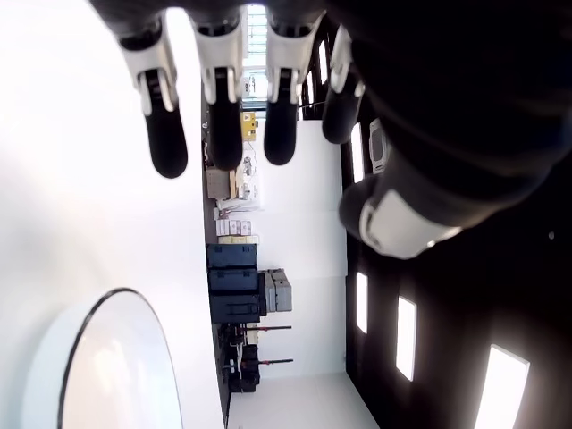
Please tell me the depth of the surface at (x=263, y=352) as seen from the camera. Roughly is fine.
455 centimetres.

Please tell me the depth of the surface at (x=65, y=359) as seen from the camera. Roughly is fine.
9 centimetres.

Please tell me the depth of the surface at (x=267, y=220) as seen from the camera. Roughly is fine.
451 centimetres.

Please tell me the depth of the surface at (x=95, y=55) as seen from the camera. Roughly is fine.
19 centimetres.

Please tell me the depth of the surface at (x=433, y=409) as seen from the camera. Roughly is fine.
272 centimetres.

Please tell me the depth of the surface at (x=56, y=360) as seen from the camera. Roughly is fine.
9 centimetres.

